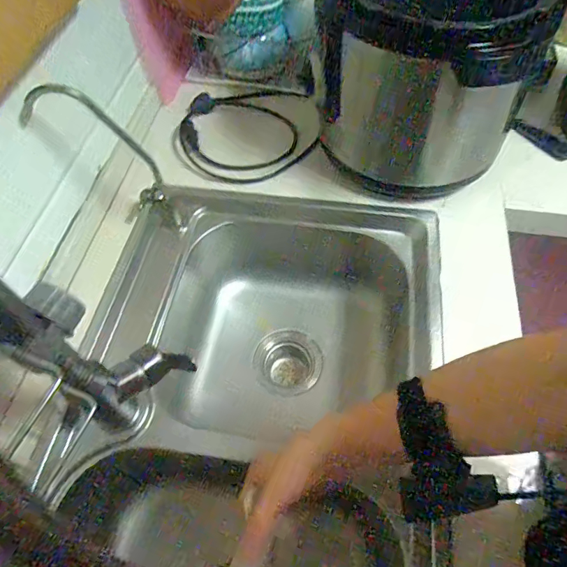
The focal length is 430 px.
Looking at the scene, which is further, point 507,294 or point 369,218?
point 507,294

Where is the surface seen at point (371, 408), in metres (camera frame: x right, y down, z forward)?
(0.143, 0.203, 0.702)

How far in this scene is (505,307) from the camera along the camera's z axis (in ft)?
2.347

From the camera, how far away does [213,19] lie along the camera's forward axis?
709mm

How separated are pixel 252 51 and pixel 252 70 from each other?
35mm

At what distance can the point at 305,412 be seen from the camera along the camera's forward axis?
724 mm

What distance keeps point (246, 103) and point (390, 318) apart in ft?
1.448

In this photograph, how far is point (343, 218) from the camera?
63.5 centimetres

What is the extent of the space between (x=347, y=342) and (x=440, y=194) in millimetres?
269

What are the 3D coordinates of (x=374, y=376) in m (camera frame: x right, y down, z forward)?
(0.147, 0.150, 0.700)

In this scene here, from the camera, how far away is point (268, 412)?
0.727 m

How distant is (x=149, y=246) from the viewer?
644 millimetres

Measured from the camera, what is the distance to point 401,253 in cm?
62.8

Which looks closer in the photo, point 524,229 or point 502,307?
point 524,229

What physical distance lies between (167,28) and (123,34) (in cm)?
7.7

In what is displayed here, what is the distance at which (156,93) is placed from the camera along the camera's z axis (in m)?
0.809

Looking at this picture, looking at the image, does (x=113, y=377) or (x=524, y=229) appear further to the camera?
(x=524, y=229)

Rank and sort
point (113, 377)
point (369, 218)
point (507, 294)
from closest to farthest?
1. point (113, 377)
2. point (369, 218)
3. point (507, 294)

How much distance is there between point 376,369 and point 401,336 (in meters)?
0.071

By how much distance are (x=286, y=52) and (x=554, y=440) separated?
0.703 m

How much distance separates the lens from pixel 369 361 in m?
0.700

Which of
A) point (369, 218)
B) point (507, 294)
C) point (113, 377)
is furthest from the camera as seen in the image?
point (507, 294)

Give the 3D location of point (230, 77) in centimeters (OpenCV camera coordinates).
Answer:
(-9.7, -37.5, 78.7)
